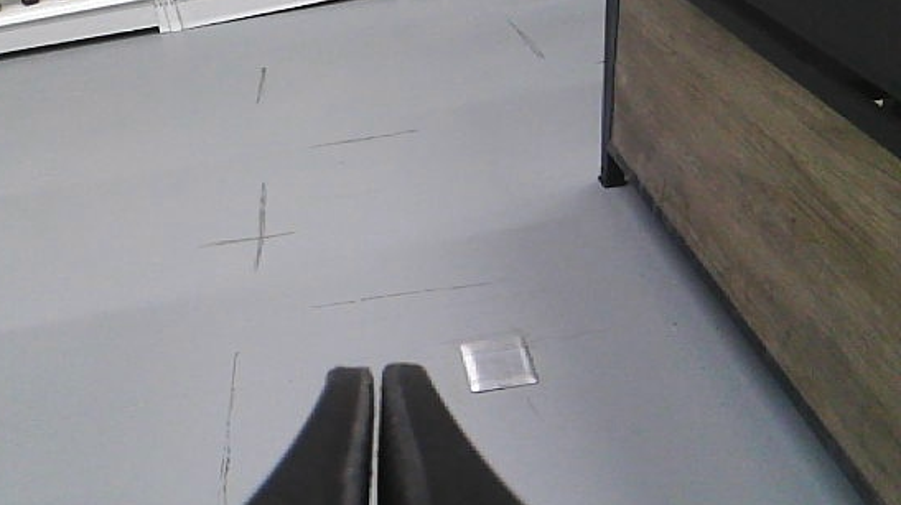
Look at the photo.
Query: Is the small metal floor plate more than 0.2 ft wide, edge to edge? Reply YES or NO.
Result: YES.
